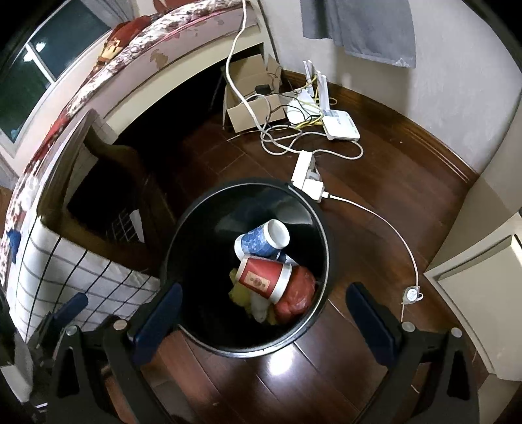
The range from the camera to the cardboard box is 70.2 cm.
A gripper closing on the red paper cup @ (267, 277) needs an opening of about 8.2 cm.
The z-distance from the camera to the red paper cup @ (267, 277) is 30.9 cm.
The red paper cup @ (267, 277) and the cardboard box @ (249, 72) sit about 85.7 cm from each other.
